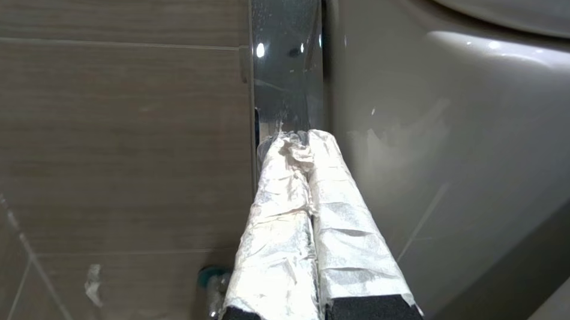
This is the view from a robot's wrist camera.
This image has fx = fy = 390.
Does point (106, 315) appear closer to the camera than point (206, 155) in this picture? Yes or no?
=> No.
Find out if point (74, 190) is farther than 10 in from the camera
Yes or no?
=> Yes.
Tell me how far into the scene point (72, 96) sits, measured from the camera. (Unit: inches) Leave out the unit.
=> 16.5
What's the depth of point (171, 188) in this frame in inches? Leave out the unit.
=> 20.9
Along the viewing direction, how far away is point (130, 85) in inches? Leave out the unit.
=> 16.7
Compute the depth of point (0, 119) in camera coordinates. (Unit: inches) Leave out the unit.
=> 16.4
